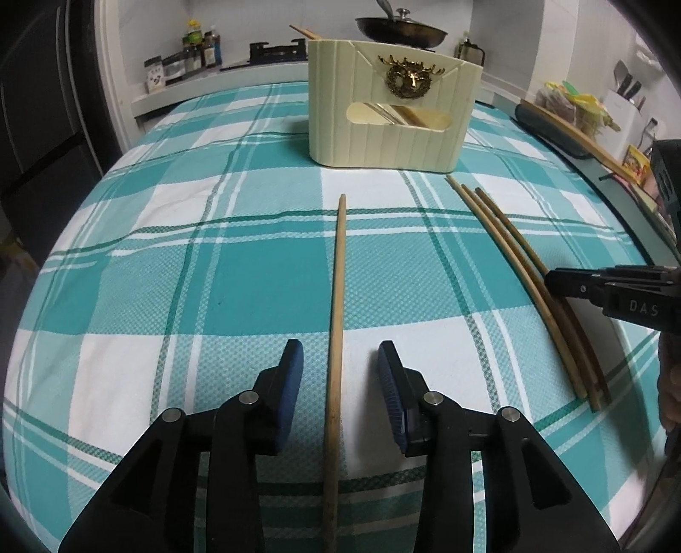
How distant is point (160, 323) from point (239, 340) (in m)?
0.055

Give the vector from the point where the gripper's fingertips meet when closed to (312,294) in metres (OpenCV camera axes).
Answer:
(-0.014, -0.028, 0.018)

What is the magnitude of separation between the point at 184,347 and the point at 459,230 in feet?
0.677

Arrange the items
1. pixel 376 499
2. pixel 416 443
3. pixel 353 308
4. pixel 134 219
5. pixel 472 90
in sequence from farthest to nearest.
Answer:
pixel 134 219
pixel 472 90
pixel 353 308
pixel 376 499
pixel 416 443

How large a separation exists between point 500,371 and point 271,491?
13.0cm

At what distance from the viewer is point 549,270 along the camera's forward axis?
168 millimetres

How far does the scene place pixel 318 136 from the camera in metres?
0.216

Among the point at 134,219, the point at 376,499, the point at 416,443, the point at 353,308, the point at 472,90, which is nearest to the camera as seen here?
the point at 416,443

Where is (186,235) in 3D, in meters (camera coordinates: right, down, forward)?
(-0.115, -0.035, 0.174)

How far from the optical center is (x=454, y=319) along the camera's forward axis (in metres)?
0.140

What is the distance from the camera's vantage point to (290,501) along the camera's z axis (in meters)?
0.082

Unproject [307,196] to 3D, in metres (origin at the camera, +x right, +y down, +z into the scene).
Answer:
(-0.024, -0.069, 0.205)

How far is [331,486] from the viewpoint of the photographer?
88 mm

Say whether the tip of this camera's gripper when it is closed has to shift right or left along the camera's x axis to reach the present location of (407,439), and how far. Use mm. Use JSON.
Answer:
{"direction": "right", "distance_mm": 20}

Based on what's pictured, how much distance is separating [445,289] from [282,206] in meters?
0.134

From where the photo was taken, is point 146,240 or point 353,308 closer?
point 353,308

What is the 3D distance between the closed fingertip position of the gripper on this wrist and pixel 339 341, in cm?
0.4

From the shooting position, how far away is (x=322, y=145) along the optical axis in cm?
22.1

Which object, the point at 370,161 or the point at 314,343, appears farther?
the point at 370,161

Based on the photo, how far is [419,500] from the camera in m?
0.083

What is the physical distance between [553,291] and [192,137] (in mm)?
466

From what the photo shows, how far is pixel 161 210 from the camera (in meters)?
0.194

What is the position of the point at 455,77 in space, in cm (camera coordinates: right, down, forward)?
(10.2, -17.6, 15.9)

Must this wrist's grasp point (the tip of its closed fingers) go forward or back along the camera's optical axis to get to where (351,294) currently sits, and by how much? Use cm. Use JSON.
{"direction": "forward", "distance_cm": 1.9}

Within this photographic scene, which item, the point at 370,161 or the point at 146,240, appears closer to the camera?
the point at 146,240

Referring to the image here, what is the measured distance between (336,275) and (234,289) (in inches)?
2.44

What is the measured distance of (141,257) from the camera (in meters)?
0.160
